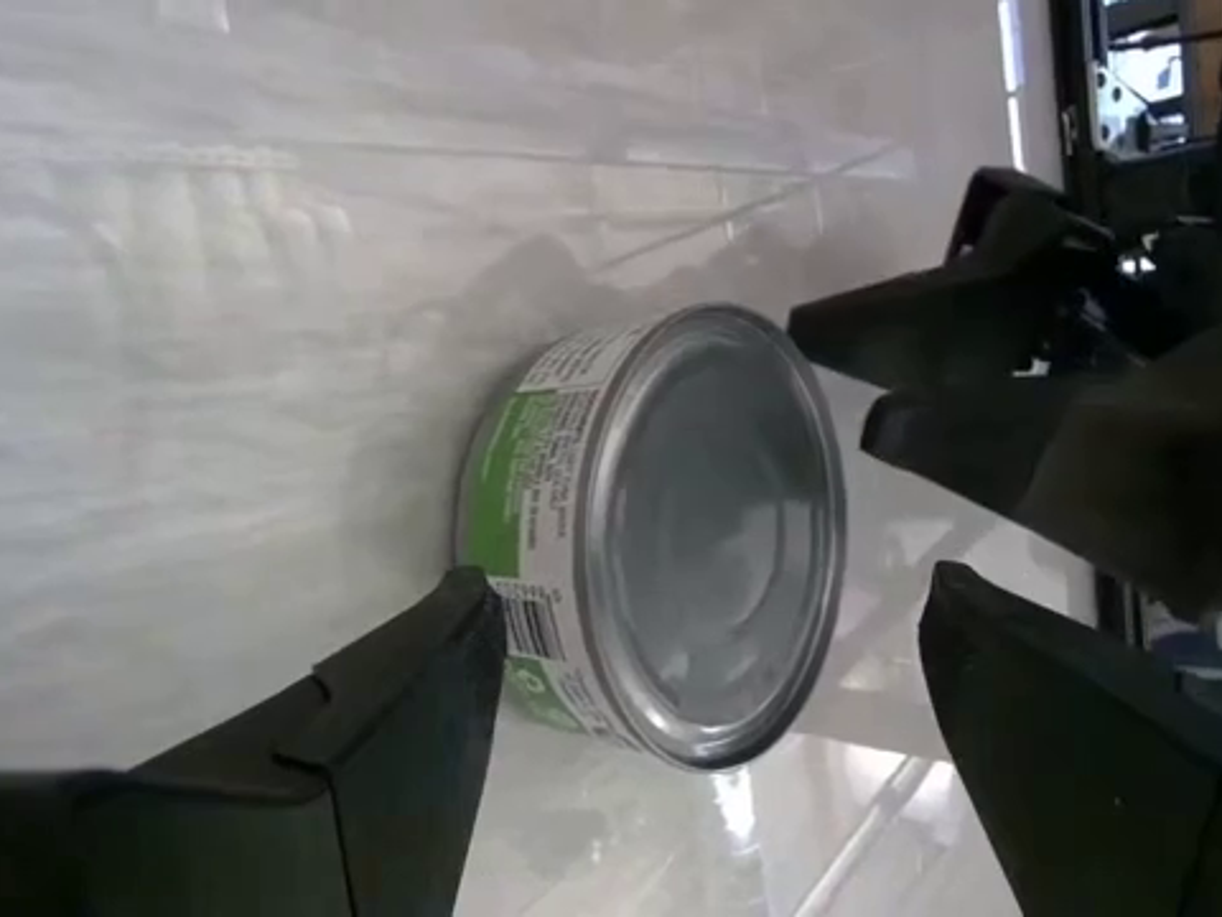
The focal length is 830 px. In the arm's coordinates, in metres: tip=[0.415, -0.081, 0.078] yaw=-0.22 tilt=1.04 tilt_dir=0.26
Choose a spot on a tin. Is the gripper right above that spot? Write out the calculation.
Tin: at (691, 538)
Going straight down, the gripper lands at: (581, 601)
Gap right in the image ≈ 0.028 m
Gap up in the image ≈ 0.008 m
Image right, in the arm's axes = (cos(yaw), sin(yaw)) = (cos(-0.22), sin(-0.22)) = (0.976, -0.218)
Image up, in the arm's axes = (-sin(yaw), cos(yaw)) = (0.218, 0.976)
Move = gap right × image right + gap up × image up = 0.028 × (0.976, -0.218) + 0.008 × (0.218, 0.976) = (0.029, 0.002) m
Goal = tip + move = (0.415, -0.081) + (0.029, 0.002) = (0.444, -0.079) m
Length of the move = √(0.029² + 0.002²) = 0.029 m
Lined up (within 0.02 m)? 0.029 ≥ 0.02, so no
